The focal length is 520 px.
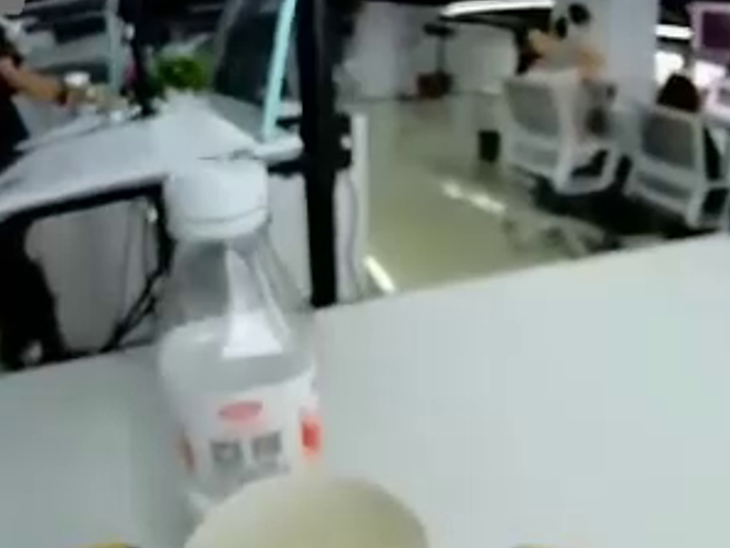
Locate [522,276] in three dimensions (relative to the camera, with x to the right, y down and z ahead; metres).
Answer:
(0.165, 0.000, 0.532)

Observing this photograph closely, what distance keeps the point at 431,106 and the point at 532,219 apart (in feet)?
7.677

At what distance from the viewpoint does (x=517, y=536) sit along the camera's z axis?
23.0 cm

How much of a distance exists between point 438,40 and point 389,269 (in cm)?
353.4

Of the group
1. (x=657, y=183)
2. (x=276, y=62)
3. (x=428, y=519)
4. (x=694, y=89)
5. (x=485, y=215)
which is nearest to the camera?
(x=428, y=519)

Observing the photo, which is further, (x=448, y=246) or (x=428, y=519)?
(x=448, y=246)

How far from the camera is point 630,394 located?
0.340m

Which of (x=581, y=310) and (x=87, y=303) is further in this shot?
(x=87, y=303)

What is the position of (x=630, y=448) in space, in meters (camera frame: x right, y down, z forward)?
(0.171, 0.105, 0.288)

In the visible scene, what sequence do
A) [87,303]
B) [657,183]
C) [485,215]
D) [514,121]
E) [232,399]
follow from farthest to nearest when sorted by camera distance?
[485,215]
[514,121]
[657,183]
[87,303]
[232,399]

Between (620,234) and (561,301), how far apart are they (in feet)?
7.787

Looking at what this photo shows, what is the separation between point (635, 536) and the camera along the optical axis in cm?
22.3

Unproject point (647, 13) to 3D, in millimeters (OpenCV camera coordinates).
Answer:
(2895, -2690, 4263)

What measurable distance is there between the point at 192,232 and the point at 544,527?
220 mm

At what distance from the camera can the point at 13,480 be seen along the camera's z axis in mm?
244

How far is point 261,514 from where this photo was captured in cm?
15.5

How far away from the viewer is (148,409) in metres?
0.320

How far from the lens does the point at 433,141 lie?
16.051 ft

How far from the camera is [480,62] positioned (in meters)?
5.041

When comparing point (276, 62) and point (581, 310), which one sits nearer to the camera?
point (276, 62)

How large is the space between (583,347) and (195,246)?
1.128 feet

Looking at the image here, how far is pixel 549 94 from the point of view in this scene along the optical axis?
2332mm

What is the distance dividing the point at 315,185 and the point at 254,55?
0.169 m
